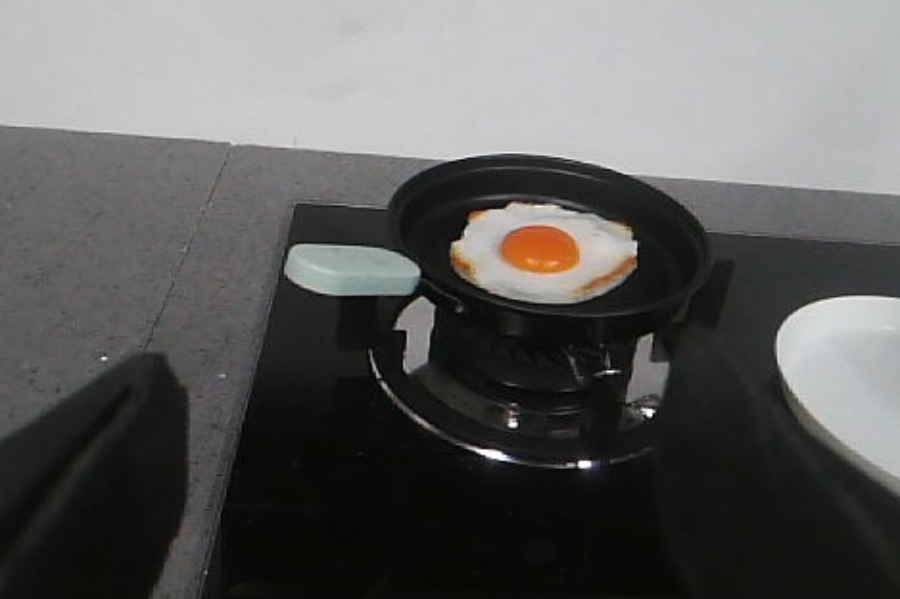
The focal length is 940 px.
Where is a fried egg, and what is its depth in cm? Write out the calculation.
Pixel: (536, 254)
Endpoints: (452, 247), (636, 259)
Size in pixels = √((636 - 452)² + (259 - 247)²) = 184 px
True size ≈ 9.6 cm
Depth = focal length × true size / size in pixels = 940 × 9.6 / 184 = 49.0 cm
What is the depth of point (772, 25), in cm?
71.6
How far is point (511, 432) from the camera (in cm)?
45.2
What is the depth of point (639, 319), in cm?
42.0
